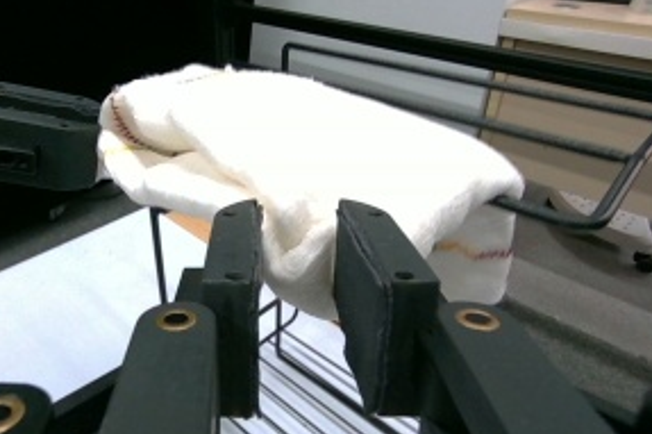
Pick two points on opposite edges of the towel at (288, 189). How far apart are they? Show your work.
True size ≈ 14.2 cm
Edges: (102, 127), (509, 263)
Size in pixels = √((509 − 102)² + (263 − 127)²) = 429 px
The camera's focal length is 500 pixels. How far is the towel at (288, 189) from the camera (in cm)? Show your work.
Distance = focal length × true size / size in pixels = 500 × 14.2 / 429 = 16.6 cm
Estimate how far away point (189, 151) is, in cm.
17.1
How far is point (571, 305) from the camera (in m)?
1.370
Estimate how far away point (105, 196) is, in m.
1.827
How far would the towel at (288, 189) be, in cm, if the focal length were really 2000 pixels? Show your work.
Distance = focal length × true size / size in pixels = 2000 × 14.2 / 429 = 66.2 cm
